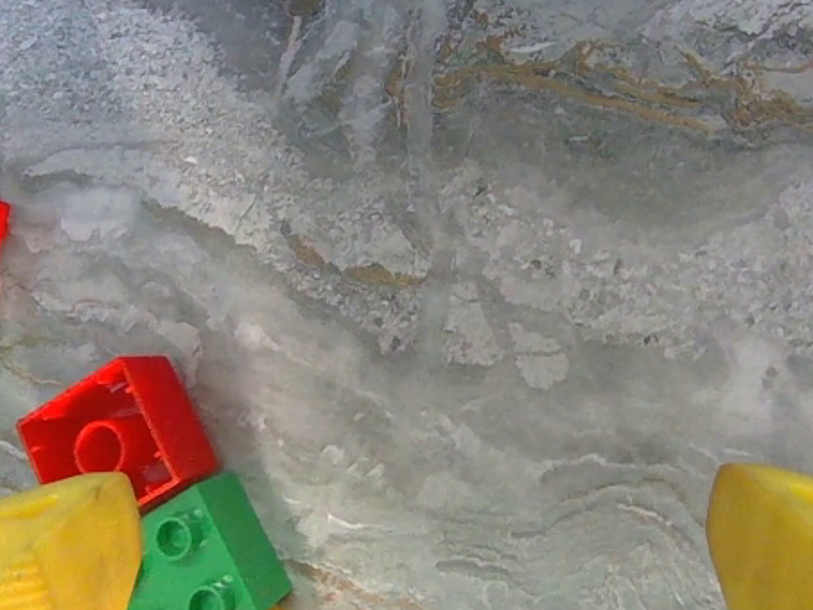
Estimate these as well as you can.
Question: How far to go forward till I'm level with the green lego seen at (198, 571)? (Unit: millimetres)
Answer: Something like 38mm.

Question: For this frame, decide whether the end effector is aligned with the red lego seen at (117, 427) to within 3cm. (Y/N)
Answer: N

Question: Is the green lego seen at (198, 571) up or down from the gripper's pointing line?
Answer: It's down in the gripper's frame.

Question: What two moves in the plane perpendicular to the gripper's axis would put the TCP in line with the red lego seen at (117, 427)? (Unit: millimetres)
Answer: Shift 68mm left and 33mm down.

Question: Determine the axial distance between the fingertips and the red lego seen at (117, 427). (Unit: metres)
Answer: The red lego seen at (117, 427): 0.055m.

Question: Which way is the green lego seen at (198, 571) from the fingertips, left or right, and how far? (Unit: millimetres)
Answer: It's 49mm left.

